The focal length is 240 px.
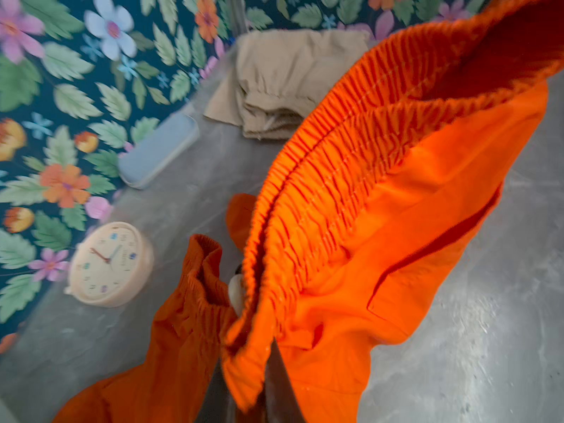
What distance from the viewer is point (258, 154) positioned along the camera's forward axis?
0.445m

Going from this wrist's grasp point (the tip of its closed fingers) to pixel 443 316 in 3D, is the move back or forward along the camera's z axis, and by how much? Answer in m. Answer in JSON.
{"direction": "forward", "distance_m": 0.204}

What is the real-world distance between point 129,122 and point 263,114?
27.6cm

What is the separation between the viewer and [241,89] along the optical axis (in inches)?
19.10

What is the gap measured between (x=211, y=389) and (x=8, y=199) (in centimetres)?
46.9

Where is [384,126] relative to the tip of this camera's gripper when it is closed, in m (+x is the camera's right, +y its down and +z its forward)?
(0.054, -0.085, 0.012)

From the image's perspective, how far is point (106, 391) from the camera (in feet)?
0.830

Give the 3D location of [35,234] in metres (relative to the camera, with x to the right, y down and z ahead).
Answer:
(-0.416, 0.037, 0.348)

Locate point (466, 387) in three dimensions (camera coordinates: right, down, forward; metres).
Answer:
(0.186, 0.168, 0.265)

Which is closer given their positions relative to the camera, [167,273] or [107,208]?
[167,273]

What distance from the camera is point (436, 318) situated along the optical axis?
0.972ft

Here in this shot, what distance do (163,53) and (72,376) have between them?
0.576 meters

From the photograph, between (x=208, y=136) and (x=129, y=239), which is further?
(x=208, y=136)

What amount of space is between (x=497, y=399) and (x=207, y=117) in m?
0.590

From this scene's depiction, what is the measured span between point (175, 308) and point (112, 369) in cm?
14.9

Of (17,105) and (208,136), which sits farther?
(208,136)

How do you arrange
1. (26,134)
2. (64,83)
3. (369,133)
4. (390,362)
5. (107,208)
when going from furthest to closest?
(107,208) > (64,83) > (26,134) > (390,362) > (369,133)

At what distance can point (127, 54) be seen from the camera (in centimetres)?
41.8

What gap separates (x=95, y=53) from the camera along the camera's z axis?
0.369 m

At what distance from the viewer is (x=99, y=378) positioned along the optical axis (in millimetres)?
295

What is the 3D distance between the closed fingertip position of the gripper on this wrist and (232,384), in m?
0.027

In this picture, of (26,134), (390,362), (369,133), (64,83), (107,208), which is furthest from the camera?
(107,208)

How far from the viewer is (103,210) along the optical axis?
17.50 inches

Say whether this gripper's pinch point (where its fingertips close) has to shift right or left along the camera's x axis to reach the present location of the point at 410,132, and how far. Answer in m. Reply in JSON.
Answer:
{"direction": "right", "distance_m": 0.065}

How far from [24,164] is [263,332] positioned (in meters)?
0.472

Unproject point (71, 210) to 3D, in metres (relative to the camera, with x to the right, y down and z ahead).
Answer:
(-0.388, -0.002, 0.389)

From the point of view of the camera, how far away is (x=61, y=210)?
0.376 metres
